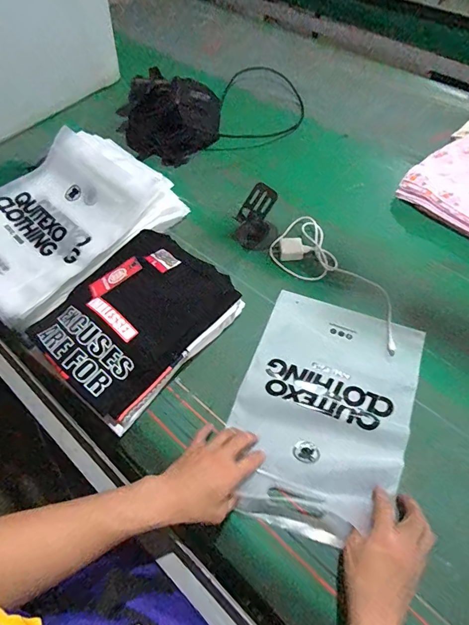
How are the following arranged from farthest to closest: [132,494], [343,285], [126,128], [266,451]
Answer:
[126,128]
[343,285]
[266,451]
[132,494]

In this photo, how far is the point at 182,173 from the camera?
0.91m

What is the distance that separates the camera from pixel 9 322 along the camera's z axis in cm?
64.3

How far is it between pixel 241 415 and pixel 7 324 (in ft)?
1.38

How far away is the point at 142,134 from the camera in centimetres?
92.2

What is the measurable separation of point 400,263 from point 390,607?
599 millimetres

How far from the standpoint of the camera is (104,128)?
3.870ft

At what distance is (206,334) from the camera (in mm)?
608

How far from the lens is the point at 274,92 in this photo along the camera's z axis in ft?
3.44

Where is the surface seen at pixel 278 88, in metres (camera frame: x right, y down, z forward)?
(0.123, -0.621, 1.055)

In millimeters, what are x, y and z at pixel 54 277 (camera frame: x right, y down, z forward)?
(-323, -62, 686)

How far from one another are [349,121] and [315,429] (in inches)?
32.51

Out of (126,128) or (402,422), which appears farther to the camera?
(126,128)

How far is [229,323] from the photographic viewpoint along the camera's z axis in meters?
0.66

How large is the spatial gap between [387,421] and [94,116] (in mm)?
1144

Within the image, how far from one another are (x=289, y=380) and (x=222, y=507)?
0.709ft

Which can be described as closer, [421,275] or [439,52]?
[421,275]

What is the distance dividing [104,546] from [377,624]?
0.930 ft

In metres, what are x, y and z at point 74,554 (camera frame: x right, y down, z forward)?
(-0.156, 0.236, 0.371)

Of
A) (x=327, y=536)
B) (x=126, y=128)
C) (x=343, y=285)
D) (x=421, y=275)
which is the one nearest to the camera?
(x=327, y=536)

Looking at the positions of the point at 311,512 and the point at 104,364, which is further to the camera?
the point at 104,364

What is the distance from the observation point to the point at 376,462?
1.716 feet

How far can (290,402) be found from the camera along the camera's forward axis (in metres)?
0.58
